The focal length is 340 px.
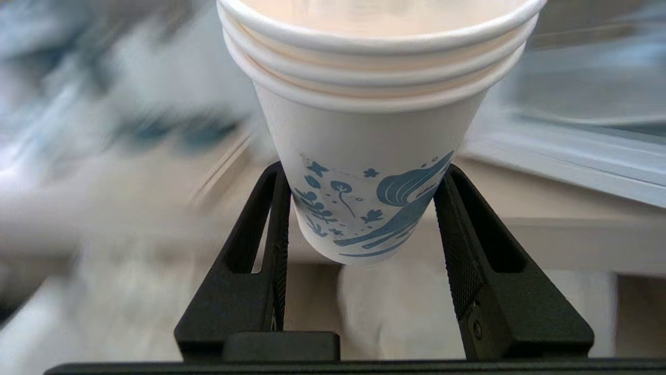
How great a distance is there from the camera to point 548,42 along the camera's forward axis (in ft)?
1.271

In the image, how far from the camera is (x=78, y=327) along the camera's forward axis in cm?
113.1

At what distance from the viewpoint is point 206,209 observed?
561 mm

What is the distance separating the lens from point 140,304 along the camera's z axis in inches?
40.71

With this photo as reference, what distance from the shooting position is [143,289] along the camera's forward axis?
100.9cm

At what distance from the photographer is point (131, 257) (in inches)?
38.79

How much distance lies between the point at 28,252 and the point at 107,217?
0.595m

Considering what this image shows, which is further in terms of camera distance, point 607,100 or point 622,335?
point 622,335

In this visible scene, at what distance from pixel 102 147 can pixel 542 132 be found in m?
0.950

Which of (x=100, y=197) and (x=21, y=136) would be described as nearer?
(x=100, y=197)

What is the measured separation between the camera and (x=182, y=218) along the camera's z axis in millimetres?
601

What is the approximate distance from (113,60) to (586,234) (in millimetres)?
1026

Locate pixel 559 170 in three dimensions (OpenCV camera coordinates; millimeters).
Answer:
(273, -20, 418)

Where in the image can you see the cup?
(374, 130)

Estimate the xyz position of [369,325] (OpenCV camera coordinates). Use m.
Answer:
(0.077, 0.322, 0.790)

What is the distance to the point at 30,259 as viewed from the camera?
3.331 feet

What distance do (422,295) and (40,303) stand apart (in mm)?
1148

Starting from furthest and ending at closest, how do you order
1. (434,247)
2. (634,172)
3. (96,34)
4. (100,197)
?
(96,34), (100,197), (434,247), (634,172)
